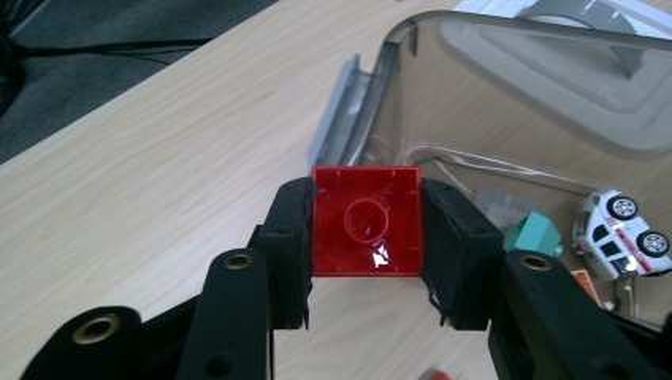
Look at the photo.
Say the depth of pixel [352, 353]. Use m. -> ~0.257 m
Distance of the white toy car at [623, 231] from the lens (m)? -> ~0.233 m
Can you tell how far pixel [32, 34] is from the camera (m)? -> ~1.417 m
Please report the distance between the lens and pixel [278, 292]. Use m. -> ~0.079 m
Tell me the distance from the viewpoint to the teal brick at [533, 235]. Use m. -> ~0.247 m
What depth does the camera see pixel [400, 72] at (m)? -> ~0.227 m
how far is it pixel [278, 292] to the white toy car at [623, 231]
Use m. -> ~0.260 m
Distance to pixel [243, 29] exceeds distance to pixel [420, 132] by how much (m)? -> ~0.081 m
